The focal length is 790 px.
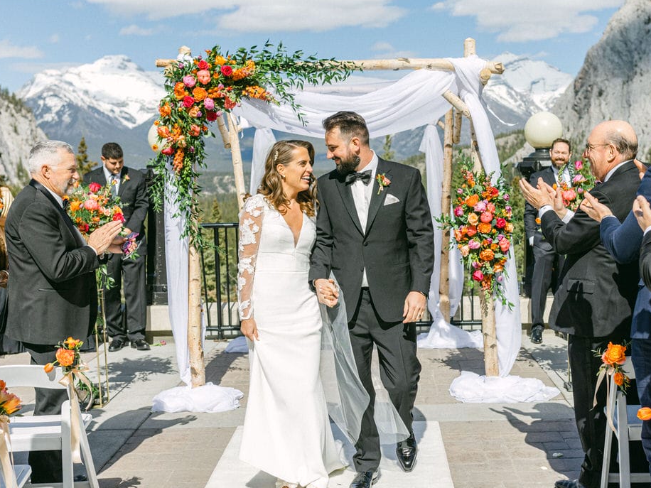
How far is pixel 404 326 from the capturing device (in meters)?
4.99

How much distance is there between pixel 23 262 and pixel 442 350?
18.0ft

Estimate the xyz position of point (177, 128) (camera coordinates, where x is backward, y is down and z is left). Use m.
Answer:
(-6.96, -1.00, 1.28)

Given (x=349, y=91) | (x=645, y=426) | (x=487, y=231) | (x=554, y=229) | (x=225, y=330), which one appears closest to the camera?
(x=645, y=426)

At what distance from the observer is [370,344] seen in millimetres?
5040

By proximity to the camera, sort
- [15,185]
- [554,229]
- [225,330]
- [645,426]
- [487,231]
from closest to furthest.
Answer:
[645,426], [554,229], [487,231], [225,330], [15,185]

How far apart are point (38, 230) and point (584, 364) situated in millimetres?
3347

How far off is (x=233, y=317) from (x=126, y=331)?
2.31 m

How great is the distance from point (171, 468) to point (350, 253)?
2.06m

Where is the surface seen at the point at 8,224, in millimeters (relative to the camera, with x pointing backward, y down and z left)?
(-4844, -113, 1881)

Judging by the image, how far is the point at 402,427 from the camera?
5.11 meters

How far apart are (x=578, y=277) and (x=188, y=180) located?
3783 mm

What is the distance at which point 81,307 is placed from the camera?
498 cm

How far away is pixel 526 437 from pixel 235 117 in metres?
4.27

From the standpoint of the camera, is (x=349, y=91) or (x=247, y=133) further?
(x=247, y=133)

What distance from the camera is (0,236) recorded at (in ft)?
15.8

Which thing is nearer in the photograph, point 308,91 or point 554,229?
point 554,229

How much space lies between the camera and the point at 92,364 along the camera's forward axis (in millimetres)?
8802

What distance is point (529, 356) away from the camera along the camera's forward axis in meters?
8.68

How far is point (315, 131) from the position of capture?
8.16 m

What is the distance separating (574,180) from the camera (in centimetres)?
683

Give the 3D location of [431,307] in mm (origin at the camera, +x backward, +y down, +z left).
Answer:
(-9481, 763, -1285)

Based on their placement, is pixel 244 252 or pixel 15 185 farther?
pixel 15 185
